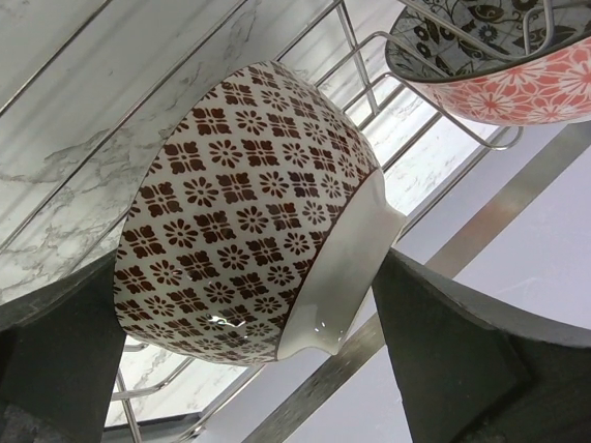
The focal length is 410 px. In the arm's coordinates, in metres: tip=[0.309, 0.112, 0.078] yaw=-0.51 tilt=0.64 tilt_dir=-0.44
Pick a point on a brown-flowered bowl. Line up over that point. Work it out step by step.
Brown-flowered bowl: at (229, 215)
Spot straight below the gripper: (252, 251)
Gap right in the picture ≈ -0.018 m
Gap up in the picture ≈ 0.049 m
Picture right, in the arm's axes = (cos(yaw), sin(yaw)) = (cos(-0.51), sin(-0.51)) = (0.873, -0.488)
Picture up, in the arm's axes = (-sin(yaw), cos(yaw)) = (0.488, 0.873)
Move = gap right × picture right + gap up × picture up = -0.018 × (0.873, -0.488) + 0.049 × (0.488, 0.873) = (0.008, 0.052) m
Goal = tip + move = (0.309, 0.112) + (0.008, 0.052) = (0.317, 0.164) m
Length of the move = √(0.008² + 0.052²) = 0.053 m
Lined up already (within 0.02 m)? 0.053 ≥ 0.02, so no
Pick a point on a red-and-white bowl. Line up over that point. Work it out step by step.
Red-and-white bowl: at (509, 74)
Spot straight below the gripper: (252, 251)
Gap right in the picture ≈ 0.067 m
Gap up in the picture ≈ 0.064 m
Picture right, in the arm's axes = (cos(yaw), sin(yaw)) = (cos(-0.51), sin(-0.51)) = (0.873, -0.488)
Picture up, in the arm's axes = (-sin(yaw), cos(yaw)) = (0.488, 0.873)
Move = gap right × picture right + gap up × picture up = 0.067 × (0.873, -0.488) + 0.064 × (0.488, 0.873) = (0.090, 0.023) m
Goal = tip + move = (0.309, 0.112) + (0.090, 0.023) = (0.399, 0.135) m
Length of the move = √(0.090² + 0.023²) = 0.093 m
Lined up already (within 0.02 m)? 0.093 ≥ 0.02, so no
